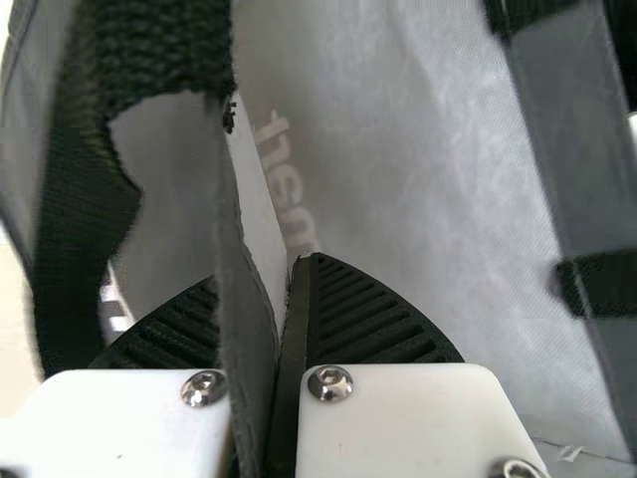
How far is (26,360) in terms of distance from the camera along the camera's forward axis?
1.138 feet

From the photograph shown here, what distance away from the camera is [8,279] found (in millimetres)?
345

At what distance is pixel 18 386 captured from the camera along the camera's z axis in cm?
34.2

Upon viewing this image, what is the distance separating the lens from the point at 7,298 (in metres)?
0.34
